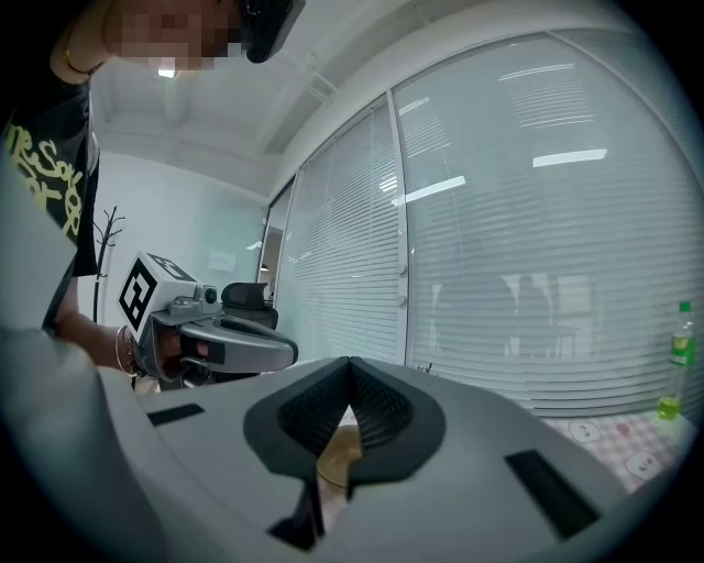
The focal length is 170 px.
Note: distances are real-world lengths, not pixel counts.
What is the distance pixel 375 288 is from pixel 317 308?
0.377m

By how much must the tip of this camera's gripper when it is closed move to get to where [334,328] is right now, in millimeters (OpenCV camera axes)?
(-77, 171, 608)

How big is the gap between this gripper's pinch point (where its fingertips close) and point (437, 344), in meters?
0.419

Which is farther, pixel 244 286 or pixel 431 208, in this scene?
pixel 244 286

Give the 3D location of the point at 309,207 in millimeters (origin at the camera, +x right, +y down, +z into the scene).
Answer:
(-313, -501, 1098)

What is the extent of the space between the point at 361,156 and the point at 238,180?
206.1 centimetres

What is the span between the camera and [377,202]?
2.137ft

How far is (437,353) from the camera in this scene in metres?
0.415

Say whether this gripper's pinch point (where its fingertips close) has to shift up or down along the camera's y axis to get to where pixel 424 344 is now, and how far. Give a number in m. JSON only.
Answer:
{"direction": "down", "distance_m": 0.144}

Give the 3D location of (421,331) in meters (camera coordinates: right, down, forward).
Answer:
(0.202, 0.159, 0.459)

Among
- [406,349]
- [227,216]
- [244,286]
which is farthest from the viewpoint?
[227,216]

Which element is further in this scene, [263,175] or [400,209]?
[263,175]

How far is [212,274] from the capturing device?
1522 mm

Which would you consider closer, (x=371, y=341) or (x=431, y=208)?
(x=431, y=208)

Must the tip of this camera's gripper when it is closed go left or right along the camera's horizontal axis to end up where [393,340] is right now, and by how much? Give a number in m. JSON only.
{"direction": "right", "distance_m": 0.134}

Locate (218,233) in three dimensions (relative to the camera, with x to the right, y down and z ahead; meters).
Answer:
(-1.598, -0.523, 1.598)

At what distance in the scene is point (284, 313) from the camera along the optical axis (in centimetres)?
109.2

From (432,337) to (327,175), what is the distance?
3.673 feet

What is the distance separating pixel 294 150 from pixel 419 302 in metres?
2.419

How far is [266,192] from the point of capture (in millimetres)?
2114

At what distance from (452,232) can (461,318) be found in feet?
0.801

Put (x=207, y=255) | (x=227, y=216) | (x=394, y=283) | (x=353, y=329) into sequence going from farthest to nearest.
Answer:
(x=227, y=216) → (x=207, y=255) → (x=353, y=329) → (x=394, y=283)

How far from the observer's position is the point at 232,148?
1765 millimetres

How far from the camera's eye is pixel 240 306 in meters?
0.883

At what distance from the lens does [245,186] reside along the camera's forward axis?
1899mm

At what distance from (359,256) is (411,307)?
0.307 m

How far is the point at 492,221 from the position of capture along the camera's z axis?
1.162ft
